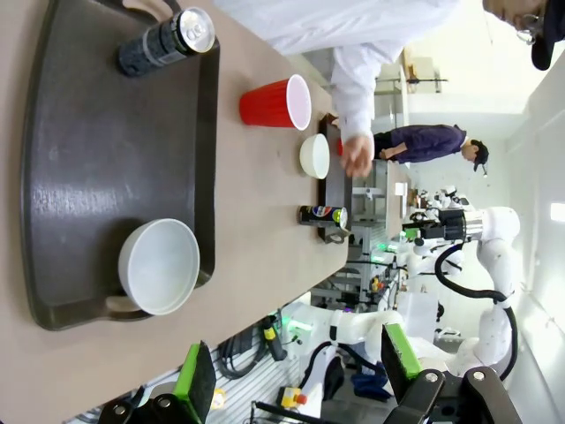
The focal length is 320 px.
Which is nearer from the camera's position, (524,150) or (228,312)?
(228,312)

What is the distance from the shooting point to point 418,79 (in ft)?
12.12

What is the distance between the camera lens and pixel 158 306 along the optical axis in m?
0.37

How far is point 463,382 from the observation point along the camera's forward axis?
0.08 metres

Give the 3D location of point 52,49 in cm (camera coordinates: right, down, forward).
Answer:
(-23.0, -17.5, 23.8)

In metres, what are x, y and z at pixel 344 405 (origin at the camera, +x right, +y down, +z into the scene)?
(0.897, 2.422, 3.605)

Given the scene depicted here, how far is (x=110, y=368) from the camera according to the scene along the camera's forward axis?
352mm

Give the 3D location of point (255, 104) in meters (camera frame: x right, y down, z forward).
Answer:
(-0.034, -0.195, 0.524)

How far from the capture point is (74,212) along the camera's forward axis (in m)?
0.30

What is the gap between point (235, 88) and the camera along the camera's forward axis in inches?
21.11

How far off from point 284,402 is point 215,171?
0.94m

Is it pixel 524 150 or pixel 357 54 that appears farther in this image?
pixel 524 150

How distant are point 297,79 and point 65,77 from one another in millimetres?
369

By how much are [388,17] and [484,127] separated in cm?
415.1

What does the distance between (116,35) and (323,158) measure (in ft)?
1.99

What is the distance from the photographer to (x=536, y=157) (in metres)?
2.97

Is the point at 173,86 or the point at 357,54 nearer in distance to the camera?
the point at 173,86

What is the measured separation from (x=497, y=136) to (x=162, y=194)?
15.690 ft

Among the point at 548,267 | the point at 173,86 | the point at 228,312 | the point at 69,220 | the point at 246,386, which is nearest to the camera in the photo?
the point at 69,220

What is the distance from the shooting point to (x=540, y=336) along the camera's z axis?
2548 mm

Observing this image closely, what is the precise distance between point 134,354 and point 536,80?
4.65 m

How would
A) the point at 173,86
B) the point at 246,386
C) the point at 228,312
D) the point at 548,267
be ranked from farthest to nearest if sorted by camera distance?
the point at 548,267 > the point at 246,386 > the point at 228,312 > the point at 173,86

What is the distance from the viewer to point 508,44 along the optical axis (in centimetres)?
284.2
